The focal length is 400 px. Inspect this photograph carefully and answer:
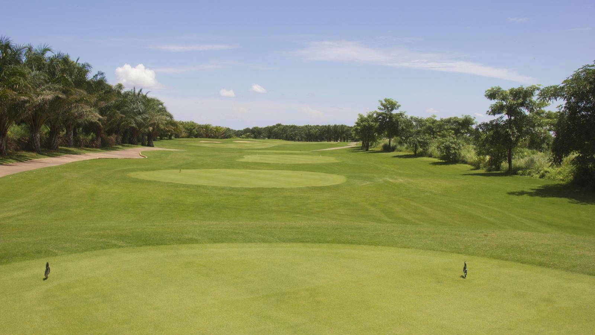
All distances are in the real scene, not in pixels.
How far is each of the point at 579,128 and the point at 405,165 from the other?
2394 cm

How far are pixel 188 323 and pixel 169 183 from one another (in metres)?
19.3

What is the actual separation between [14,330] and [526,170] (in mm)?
33720

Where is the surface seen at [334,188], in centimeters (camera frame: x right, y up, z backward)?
(221, -124, -2395)

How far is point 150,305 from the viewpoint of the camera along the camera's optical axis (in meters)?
5.35

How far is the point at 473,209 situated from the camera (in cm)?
1820

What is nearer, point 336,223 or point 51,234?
point 51,234

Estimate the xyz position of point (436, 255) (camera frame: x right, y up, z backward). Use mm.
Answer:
(2999, -1896, -8602)

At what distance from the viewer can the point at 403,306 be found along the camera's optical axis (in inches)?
217

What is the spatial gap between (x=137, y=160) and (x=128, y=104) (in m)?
27.5

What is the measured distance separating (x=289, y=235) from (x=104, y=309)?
5798 mm

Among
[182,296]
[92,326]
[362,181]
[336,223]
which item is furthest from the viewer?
[362,181]

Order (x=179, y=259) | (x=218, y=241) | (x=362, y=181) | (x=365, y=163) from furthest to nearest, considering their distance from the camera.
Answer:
(x=365, y=163) > (x=362, y=181) > (x=218, y=241) > (x=179, y=259)

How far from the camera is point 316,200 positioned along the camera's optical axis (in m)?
19.6

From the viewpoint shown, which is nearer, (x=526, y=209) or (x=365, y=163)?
(x=526, y=209)

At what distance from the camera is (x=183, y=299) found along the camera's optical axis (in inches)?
220

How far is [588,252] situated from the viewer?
9203 millimetres

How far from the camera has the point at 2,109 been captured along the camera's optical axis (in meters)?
27.2

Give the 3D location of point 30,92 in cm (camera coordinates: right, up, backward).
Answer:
(-1926, 543, -2864)

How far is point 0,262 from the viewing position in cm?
757

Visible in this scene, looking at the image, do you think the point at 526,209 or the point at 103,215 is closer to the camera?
the point at 103,215

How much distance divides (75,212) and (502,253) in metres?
14.8

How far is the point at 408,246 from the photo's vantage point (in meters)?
9.52
